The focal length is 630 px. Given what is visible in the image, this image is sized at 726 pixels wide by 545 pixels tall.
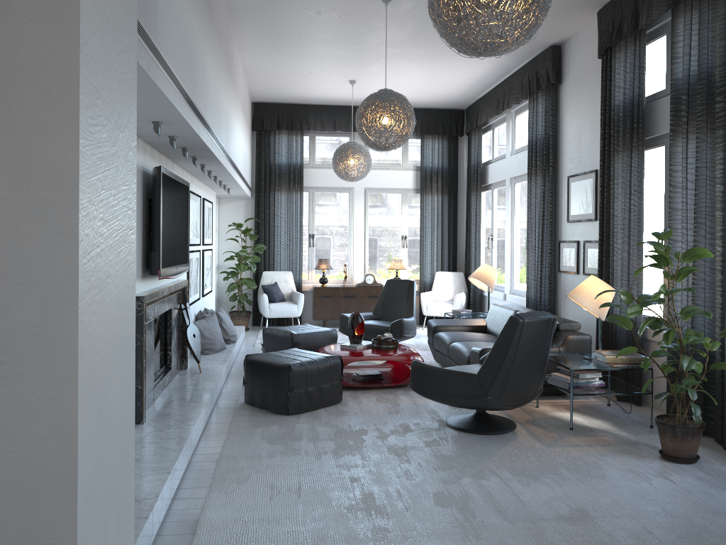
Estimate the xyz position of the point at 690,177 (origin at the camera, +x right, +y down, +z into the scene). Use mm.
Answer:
(2212, -470, 4247)

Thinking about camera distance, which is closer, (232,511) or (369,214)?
(232,511)

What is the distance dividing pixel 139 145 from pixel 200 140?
377mm

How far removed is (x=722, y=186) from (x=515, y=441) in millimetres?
2053

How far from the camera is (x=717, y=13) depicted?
13.0 feet

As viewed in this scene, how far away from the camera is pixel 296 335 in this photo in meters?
6.06

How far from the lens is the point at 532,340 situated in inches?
153

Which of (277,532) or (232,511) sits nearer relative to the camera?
(277,532)

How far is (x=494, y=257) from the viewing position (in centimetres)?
869

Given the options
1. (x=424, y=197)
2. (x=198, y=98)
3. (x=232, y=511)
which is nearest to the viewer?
(x=232, y=511)

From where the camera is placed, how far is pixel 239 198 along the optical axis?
9278 mm

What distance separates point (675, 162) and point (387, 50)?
337cm

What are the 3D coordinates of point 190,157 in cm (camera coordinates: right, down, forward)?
(-133, -69, 483)

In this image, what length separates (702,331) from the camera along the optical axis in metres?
4.10

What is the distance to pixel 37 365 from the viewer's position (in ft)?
2.58

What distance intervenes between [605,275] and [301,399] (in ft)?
9.05

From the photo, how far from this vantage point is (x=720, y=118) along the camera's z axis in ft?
12.9

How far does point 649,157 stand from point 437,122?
4.80 metres

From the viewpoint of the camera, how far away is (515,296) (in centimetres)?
769

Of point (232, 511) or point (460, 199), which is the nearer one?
point (232, 511)

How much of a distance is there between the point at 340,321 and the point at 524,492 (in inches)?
160

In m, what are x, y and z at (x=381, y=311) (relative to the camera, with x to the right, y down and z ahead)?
(0.22, 0.76, 7.36)

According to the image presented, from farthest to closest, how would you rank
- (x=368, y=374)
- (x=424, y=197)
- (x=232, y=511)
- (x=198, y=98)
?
(x=424, y=197) > (x=368, y=374) > (x=198, y=98) > (x=232, y=511)
